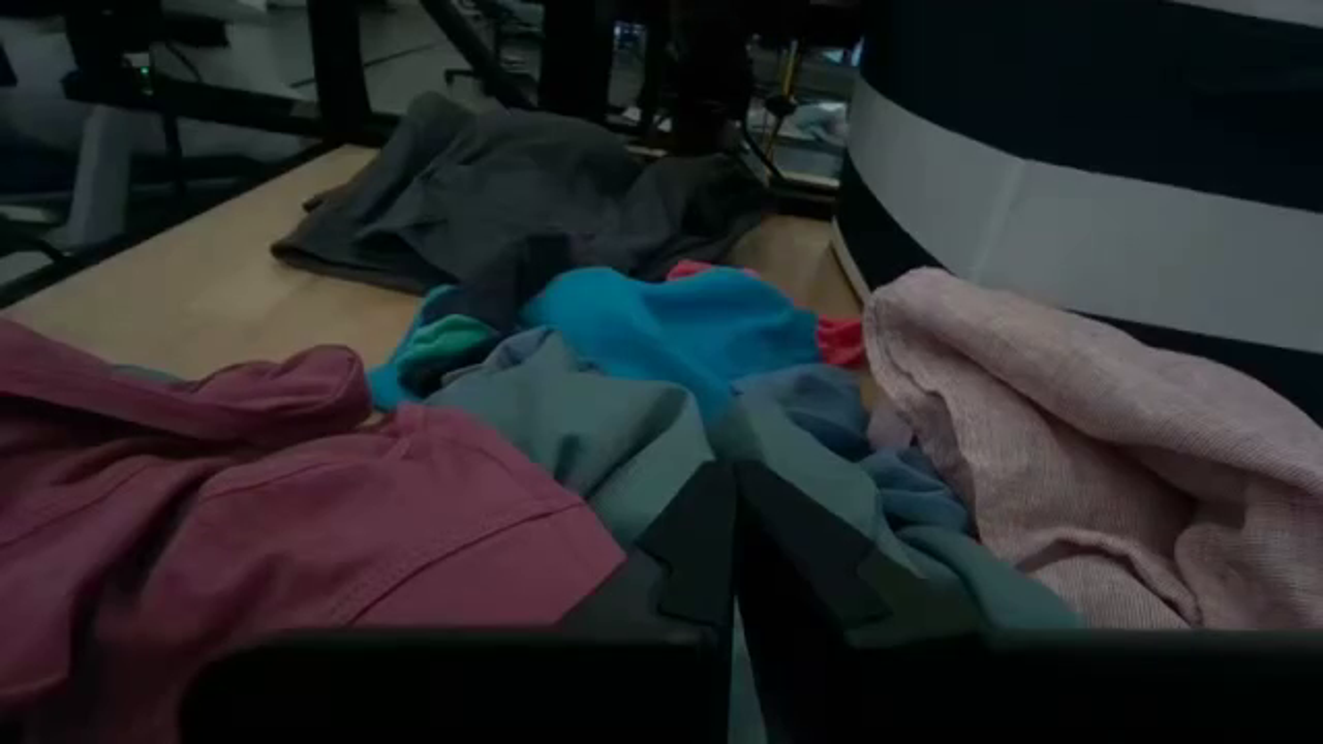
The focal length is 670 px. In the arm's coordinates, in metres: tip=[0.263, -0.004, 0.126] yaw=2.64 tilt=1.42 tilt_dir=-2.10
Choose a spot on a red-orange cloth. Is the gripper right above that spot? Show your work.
Red-orange cloth: at (838, 329)
Spot straight below the gripper: (692, 629)
Offset right in the picture ≈ 0.125 m
Offset up in the picture ≈ 0.327 m
Picture right, in the arm's axes = (cos(yaw), sin(yaw)) = (cos(2.64), sin(2.64)) = (-0.877, 0.481)
Picture up, in the arm's axes = (-sin(yaw), cos(yaw)) = (-0.481, -0.877)
Move = offset right * picture right + offset up * picture up = 0.125 * (-0.877, 0.481) + 0.327 * (-0.481, -0.877) = (-0.267, -0.227) m
New position = tip + move = (0.263, -0.004) + (-0.267, -0.227) = (-0.004, -0.231) m
Length of the move = sqrt((-0.267)^2 + (-0.227)^2) = 0.350 m
Lined up (within 0.02 m)? 0.350 >= 0.02, so no
